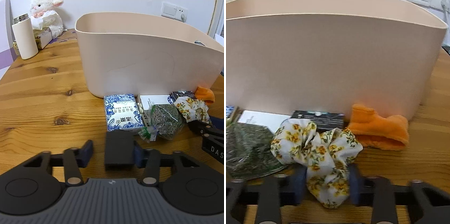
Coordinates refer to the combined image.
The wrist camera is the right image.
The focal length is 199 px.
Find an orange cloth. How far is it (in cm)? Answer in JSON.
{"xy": [378, 129], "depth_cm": 17.9}
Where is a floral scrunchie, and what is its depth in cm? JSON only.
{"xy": [317, 148], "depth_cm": 13.3}
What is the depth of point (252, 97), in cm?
20.7
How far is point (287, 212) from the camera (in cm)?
14.3
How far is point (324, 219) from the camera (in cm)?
13.9
